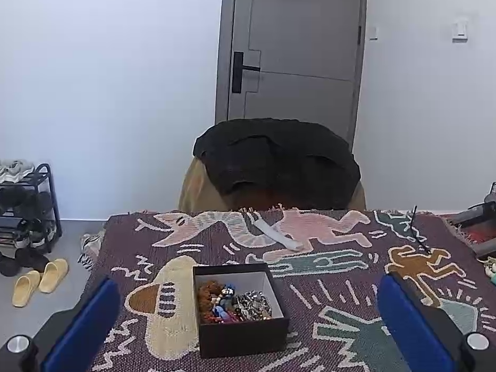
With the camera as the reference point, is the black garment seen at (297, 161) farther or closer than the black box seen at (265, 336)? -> Farther
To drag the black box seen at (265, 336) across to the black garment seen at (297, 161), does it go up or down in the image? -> Up
